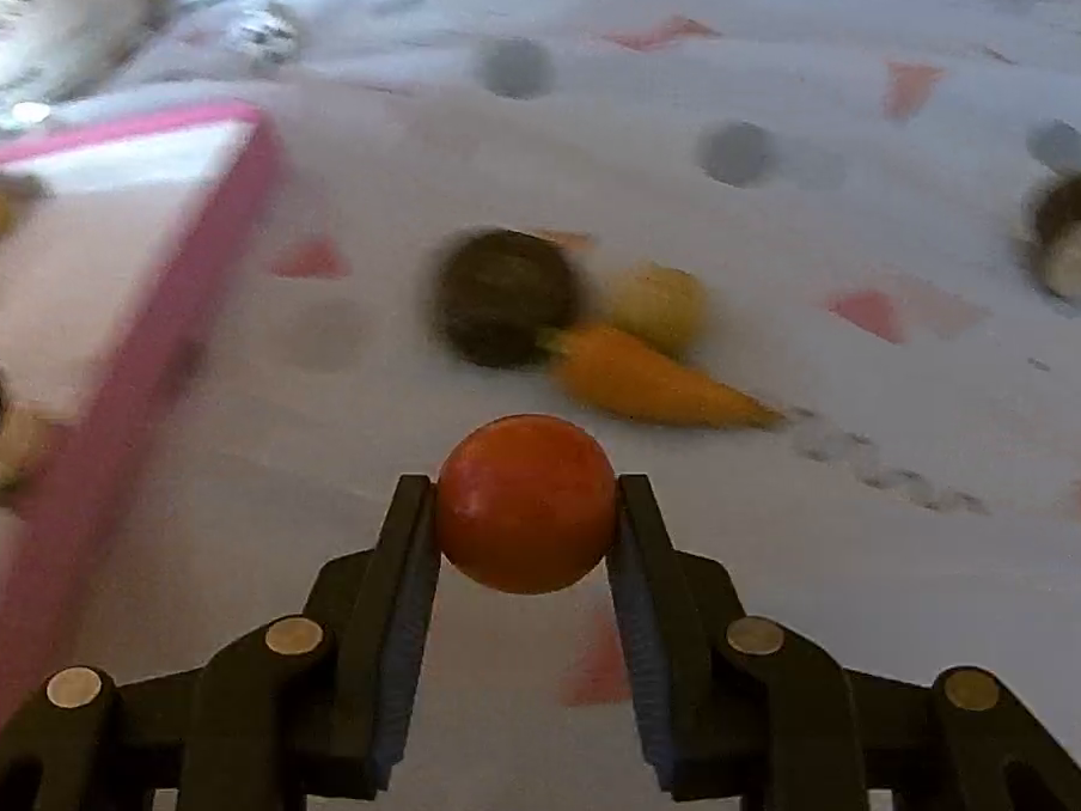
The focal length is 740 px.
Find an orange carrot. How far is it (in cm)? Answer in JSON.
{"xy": [652, 380], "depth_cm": 18.0}
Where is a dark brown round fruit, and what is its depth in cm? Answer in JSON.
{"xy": [508, 293], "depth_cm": 19.8}
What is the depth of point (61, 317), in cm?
24.0
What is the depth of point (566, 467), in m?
0.106
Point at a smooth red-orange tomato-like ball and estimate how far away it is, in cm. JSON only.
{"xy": [529, 502], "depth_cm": 10.3}
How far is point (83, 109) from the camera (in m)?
0.351
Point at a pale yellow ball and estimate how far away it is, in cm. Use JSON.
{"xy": [658, 305], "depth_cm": 19.2}
